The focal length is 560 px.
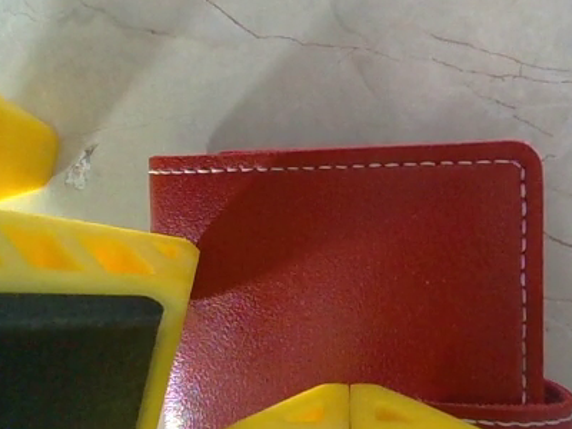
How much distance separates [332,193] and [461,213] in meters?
0.02

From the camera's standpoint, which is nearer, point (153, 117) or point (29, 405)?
point (29, 405)

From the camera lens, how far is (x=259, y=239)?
107mm

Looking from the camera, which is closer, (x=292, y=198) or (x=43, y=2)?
(x=292, y=198)

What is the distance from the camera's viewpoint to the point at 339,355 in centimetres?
10.4

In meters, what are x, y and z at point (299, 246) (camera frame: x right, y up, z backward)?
(0.003, -0.006, -0.104)

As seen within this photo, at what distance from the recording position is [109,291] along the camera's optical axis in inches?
2.93

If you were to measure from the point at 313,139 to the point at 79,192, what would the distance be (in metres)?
0.06

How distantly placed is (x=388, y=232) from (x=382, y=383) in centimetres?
2.8

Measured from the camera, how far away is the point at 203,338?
114mm

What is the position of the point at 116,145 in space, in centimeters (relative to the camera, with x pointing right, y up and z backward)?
(-3.9, 1.6, -13.4)

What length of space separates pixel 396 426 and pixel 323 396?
0.045ft

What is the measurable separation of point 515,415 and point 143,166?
93 millimetres

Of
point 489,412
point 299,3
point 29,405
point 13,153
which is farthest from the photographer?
point 13,153

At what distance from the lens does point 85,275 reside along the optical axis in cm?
7.5

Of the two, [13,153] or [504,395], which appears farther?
[13,153]

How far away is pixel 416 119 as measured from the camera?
0.355ft

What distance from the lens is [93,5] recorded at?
0.13m

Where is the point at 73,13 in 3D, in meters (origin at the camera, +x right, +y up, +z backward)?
(-0.049, 0.046, -0.133)

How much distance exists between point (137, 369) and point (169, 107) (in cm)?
6.9

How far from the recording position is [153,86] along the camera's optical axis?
12.8 centimetres

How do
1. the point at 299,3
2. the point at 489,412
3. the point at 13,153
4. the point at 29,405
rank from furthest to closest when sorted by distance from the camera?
the point at 13,153, the point at 299,3, the point at 489,412, the point at 29,405

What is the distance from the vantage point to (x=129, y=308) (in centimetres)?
7.3
